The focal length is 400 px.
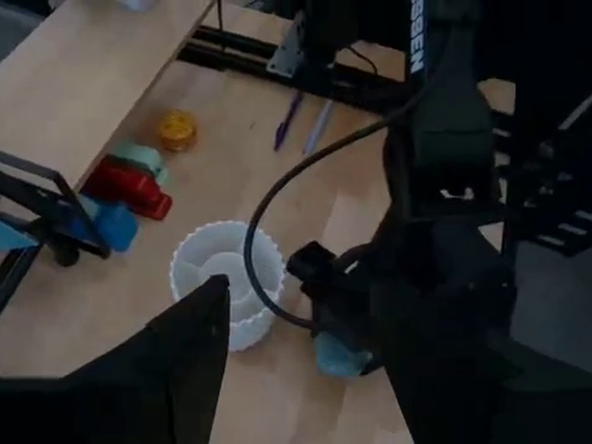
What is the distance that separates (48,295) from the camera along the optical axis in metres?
0.49

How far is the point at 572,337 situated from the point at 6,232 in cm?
150.7

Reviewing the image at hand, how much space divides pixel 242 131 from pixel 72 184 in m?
0.32

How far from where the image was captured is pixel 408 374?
86 mm

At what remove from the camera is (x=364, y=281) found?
38.6 cm

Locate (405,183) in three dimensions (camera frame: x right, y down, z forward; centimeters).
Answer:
(8.4, -3.0, 31.8)

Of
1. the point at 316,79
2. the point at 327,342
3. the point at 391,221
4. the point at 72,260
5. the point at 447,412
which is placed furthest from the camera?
the point at 316,79

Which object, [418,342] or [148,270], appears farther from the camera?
[148,270]

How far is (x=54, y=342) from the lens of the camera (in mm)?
464

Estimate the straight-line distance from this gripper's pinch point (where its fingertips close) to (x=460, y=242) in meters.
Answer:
0.23

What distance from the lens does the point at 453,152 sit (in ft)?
1.03

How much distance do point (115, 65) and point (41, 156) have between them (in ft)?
0.53

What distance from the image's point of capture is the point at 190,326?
73 mm

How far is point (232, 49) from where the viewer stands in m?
0.75

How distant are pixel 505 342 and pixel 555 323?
1.49 metres

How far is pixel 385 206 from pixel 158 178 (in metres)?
0.35

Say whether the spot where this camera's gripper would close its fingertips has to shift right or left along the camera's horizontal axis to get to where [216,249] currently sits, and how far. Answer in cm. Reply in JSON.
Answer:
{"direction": "left", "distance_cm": 8.9}

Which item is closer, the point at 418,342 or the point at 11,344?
the point at 418,342

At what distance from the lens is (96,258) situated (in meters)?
0.53

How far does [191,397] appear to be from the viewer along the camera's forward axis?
0.07m

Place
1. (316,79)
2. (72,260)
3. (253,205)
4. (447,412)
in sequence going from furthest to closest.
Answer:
(316,79)
(253,205)
(72,260)
(447,412)

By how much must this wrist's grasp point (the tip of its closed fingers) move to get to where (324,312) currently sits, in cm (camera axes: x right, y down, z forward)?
(2.7, 6.9, 28.6)

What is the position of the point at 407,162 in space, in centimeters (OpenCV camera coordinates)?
(8.5, -4.6, 31.7)

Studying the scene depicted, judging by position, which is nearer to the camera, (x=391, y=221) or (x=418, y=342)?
(x=418, y=342)

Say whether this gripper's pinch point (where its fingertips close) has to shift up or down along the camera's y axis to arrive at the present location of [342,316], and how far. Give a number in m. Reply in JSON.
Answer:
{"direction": "down", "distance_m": 0.066}

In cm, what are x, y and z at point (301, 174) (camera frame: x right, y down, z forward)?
(0.7, -7.4, 63.1)
